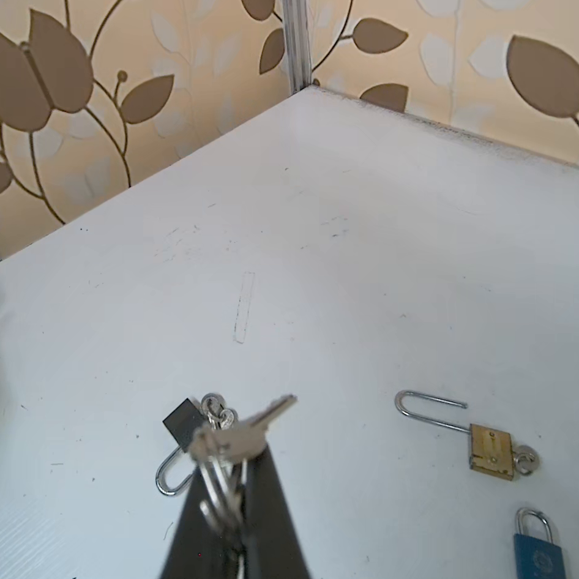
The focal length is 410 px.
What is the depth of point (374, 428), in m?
0.329
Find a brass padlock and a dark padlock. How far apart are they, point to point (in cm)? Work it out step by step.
Brass padlock: at (497, 457), depth: about 28.9 cm
Dark padlock: at (541, 577), depth: about 24.2 cm
Gap in the image plane: about 4.2 cm
Depth gap = 28.9 - 24.2 = 4.7 cm
Straight-line distance = sqrt(gap in the image plane^2 + depth gap^2) = sqrt(4.2^2 + 4.7^2) = 6.3 cm
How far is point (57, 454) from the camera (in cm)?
36.3
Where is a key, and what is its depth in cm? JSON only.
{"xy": [235, 444], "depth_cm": 8.8}
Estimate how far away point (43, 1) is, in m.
0.554
